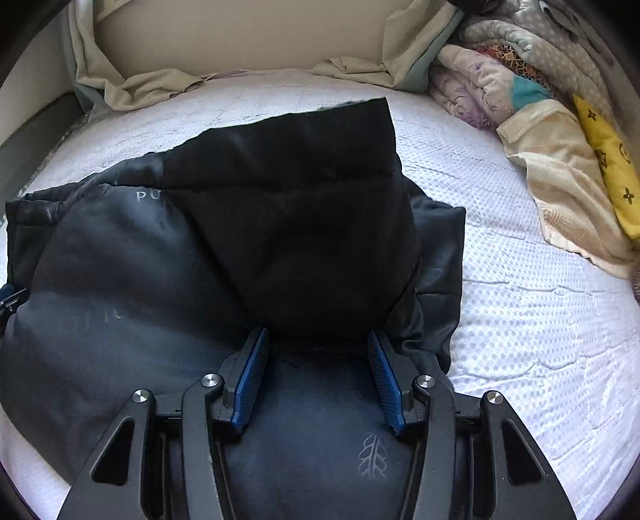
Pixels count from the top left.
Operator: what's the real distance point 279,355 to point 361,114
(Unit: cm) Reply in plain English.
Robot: The straight-line distance between point 279,355 and point 361,114 is 11.4 cm.
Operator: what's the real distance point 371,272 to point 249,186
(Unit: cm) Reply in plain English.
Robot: The straight-line distance between point 371,272 and point 249,186 is 6.3 cm.
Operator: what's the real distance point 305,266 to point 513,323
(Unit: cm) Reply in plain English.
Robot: The straight-line distance between point 305,266 and point 513,323 is 15.8 cm.
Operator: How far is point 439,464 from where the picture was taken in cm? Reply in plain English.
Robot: Point 439,464 sits 4.1 cm from the camera.
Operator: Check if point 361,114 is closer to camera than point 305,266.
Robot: yes
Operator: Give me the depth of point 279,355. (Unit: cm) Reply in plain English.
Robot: Along the camera's viewing axis, point 279,355 is 11.9 cm out.
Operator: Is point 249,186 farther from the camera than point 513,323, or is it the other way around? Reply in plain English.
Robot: Of point 249,186 and point 513,323, the more remote from the camera is point 513,323.
